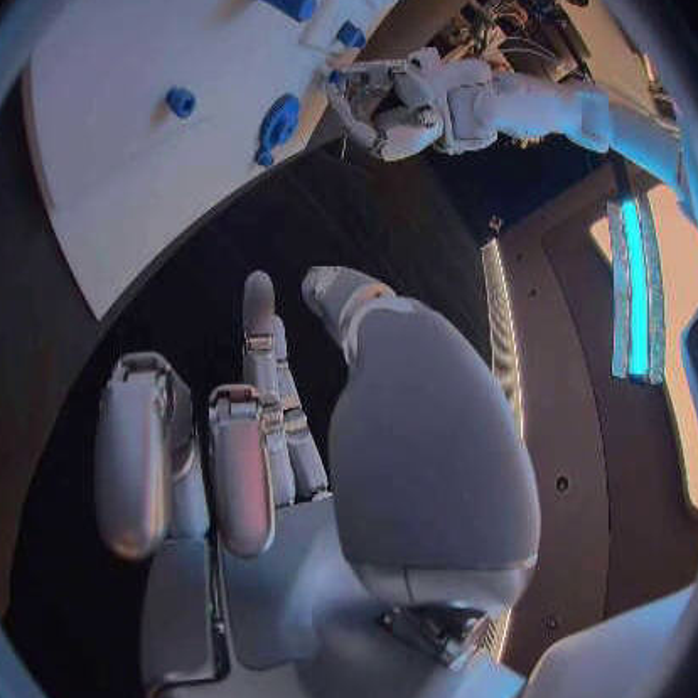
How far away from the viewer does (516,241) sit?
2244 mm

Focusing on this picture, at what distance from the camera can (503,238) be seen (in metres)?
2.465

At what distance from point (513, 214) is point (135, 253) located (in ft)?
11.273

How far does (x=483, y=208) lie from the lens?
248.2 centimetres

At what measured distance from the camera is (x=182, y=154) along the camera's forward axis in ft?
0.425

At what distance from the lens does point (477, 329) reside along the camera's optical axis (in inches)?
75.27

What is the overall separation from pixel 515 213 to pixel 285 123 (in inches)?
128.11

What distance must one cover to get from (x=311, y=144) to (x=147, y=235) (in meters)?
0.374

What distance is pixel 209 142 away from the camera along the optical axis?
0.150m

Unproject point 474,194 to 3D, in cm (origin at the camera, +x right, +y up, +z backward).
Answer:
(159.4, 156.6, -242.1)

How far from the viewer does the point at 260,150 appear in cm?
23.3

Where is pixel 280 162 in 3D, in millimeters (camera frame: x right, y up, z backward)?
(-113, 260, -336)

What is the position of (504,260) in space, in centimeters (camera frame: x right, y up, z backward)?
(188.5, 87.1, -234.0)

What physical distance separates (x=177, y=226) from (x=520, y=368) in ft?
7.486

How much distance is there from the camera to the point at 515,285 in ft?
6.838

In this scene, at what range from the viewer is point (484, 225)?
8.549 feet

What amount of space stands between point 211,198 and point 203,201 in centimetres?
1.4
